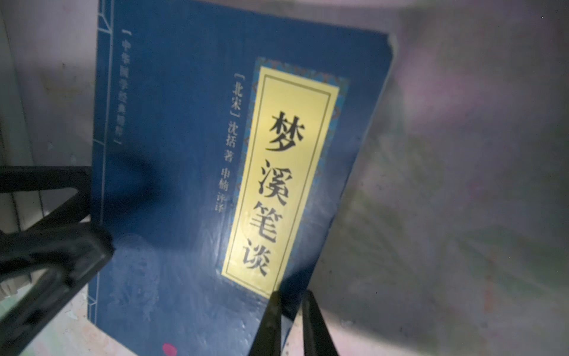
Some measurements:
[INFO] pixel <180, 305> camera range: 10.6cm
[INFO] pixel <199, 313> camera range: 10.3cm
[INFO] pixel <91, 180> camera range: 11.0cm
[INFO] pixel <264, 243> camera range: 8.6cm
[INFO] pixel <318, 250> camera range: 8.1cm
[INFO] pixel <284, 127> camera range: 7.4cm
